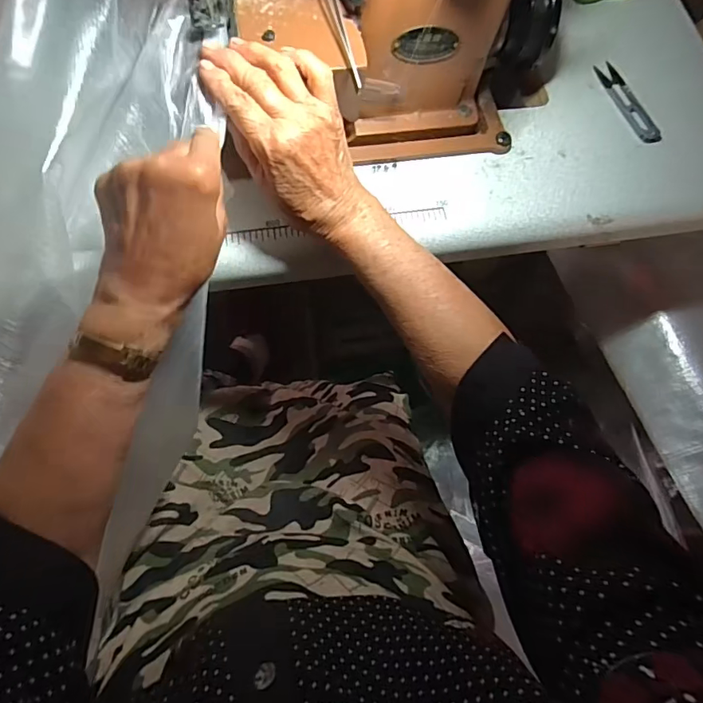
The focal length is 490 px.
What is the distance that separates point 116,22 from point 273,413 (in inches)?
20.25

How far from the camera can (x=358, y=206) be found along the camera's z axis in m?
0.361

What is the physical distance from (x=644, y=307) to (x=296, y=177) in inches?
24.88

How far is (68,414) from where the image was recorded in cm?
27.8

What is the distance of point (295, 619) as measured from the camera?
1.001ft

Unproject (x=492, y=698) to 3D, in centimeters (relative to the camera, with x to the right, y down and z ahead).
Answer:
(6.2, 15.2, 24.0)

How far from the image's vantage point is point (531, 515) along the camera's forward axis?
0.295 m

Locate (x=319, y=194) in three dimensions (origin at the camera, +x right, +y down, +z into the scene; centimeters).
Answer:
(-2.4, -11.9, 35.0)

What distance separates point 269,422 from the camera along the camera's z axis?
0.707 meters

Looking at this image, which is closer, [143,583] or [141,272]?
[141,272]

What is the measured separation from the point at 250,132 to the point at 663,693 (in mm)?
351

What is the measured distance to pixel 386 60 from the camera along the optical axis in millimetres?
374

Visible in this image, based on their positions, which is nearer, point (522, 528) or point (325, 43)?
point (522, 528)

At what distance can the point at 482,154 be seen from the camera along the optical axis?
17.50 inches

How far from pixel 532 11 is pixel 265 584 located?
53.0 cm

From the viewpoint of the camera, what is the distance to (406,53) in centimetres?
35.9

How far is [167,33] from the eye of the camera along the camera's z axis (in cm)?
33.5

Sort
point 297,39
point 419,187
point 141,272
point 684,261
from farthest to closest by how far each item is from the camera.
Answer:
point 684,261, point 419,187, point 297,39, point 141,272

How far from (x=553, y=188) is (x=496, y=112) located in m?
0.091

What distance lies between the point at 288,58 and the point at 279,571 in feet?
1.329

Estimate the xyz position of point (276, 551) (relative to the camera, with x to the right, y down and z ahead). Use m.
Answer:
(-0.067, 0.174, 0.457)

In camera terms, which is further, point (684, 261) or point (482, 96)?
point (684, 261)

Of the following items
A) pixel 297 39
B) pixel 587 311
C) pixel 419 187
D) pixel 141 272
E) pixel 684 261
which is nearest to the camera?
pixel 141 272
